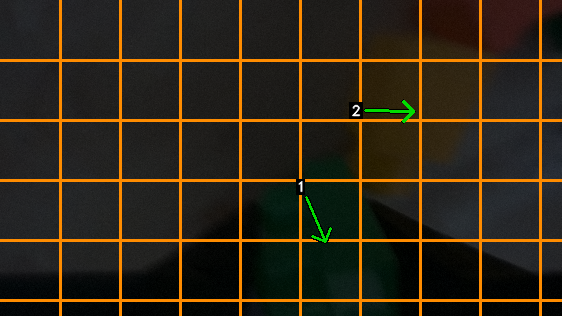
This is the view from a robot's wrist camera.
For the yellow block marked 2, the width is 4.6 cm.
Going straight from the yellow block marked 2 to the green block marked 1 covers 6.3 cm.
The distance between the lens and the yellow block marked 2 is 10.7 cm.
